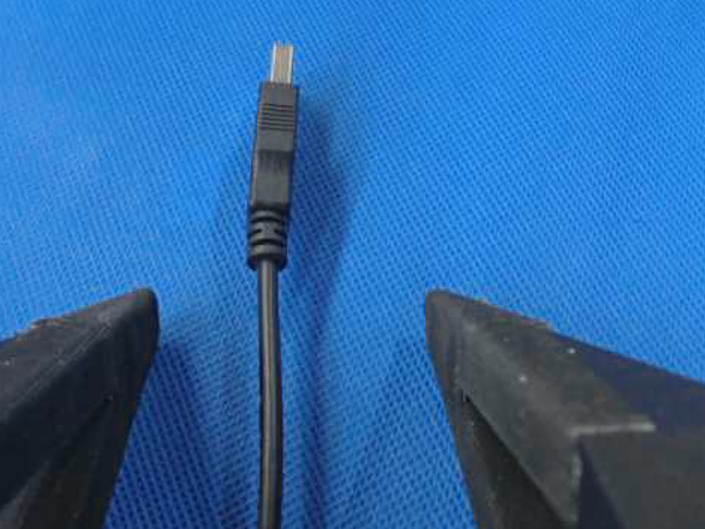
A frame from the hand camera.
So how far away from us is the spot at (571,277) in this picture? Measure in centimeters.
17.8 centimeters
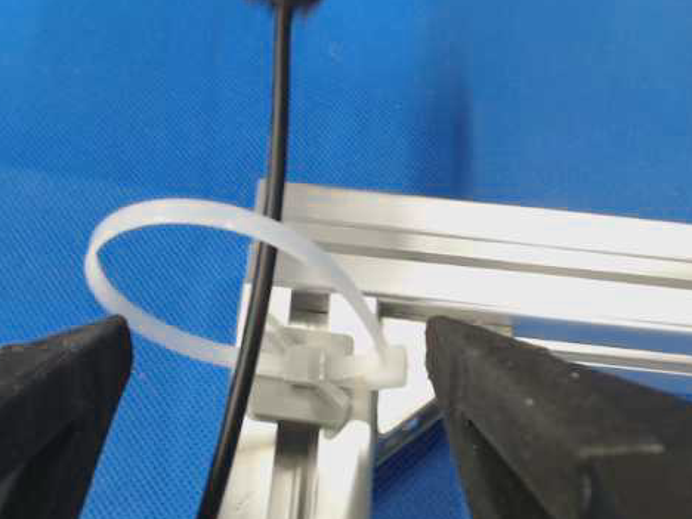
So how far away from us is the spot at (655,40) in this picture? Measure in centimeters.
30.1 centimeters
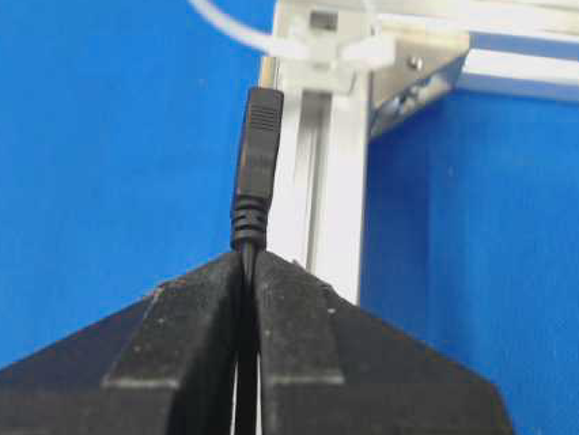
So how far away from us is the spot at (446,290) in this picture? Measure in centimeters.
24.8 centimeters
